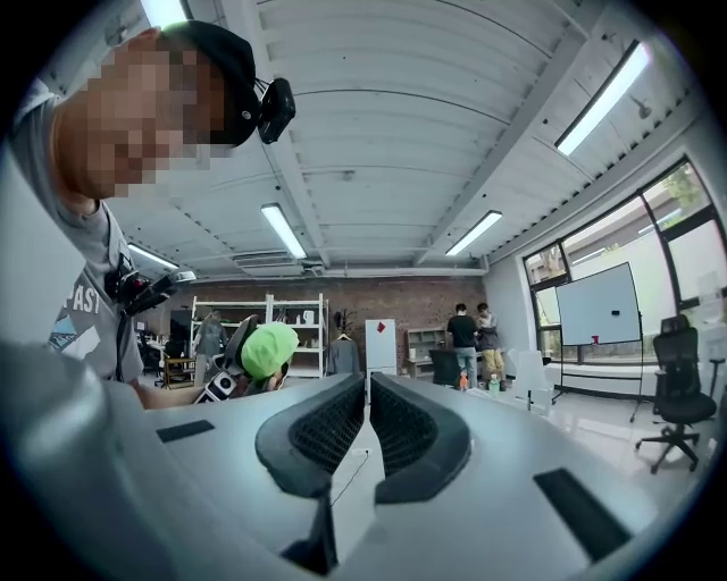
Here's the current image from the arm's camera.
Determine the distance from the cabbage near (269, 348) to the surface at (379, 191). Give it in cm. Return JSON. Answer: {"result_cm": 209}
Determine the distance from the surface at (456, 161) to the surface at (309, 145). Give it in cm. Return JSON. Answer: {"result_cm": 143}
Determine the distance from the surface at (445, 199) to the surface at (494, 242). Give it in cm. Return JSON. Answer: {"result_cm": 194}
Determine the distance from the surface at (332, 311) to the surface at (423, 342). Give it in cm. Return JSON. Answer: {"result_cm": 207}
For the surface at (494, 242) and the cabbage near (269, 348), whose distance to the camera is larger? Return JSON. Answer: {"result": "surface at (494, 242)"}
